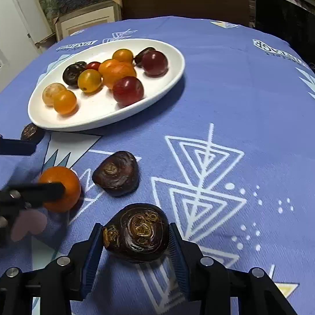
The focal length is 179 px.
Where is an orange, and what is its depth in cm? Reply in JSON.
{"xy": [70, 178], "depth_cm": 15.6}
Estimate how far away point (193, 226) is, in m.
0.14
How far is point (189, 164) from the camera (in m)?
0.17
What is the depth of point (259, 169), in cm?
14.8
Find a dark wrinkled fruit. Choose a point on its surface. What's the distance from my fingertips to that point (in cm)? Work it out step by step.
Where the fingertips would meet: at (137, 232), depth ~ 12.9 cm
Dark wrinkled fruit: at (136, 231), depth ~ 10.8 cm
Ahead = object depth - fingertip depth = 10.8 - 12.9 = -2.1 cm
Right of the fingertips ~ -0.1 cm
Down from the fingertips ~ -0.6 cm
Total distance = sqrt(ahead**2 + right**2 + down**2) = sqrt((-2.1)**2 + (-0.1)**2 + (-0.6)**2) = 2.2 cm
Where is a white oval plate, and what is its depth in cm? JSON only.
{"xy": [106, 122], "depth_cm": 18.3}
